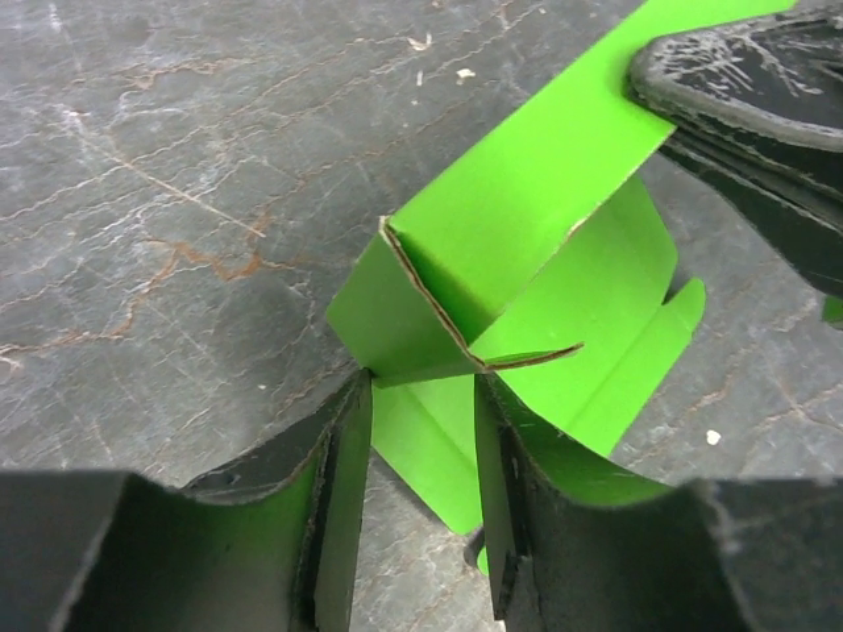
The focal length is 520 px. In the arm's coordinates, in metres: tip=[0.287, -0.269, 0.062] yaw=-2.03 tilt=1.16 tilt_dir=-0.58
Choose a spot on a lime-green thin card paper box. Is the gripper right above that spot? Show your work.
Lime-green thin card paper box: pixel (524, 269)
Going straight down, the gripper lands at: (399, 397)
Gap right in the image ≈ -0.003 m
Gap up in the image ≈ 0.008 m
Image right, in the arm's axes = (cos(yaw), sin(yaw)) = (cos(-2.03), sin(-2.03)) = (-0.443, -0.896)
Image up, in the arm's axes = (-sin(yaw), cos(yaw)) = (0.896, -0.443)
Move = gap right · image right + gap up · image up = -0.003 · (-0.443, -0.896) + 0.008 · (0.896, -0.443) = (0.008, -0.001) m
New position = tip + move = (0.287, -0.269) + (0.008, -0.001) = (0.295, -0.270) m
Length of the move = √(0.008² + (-0.001)²) = 0.008 m
Lined up (within 0.02 m)? 0.008 < 0.02, so yes
